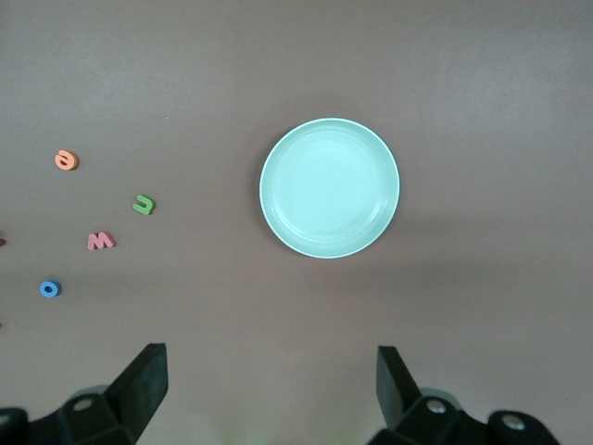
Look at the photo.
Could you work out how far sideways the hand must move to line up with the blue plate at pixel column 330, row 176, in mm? 60 mm right
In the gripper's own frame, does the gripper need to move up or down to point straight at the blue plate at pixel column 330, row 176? up
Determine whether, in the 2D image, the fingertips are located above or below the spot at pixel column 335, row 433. above
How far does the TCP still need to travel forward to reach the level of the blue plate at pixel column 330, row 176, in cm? 36.8 cm
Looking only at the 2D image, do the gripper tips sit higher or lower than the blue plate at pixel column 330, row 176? lower
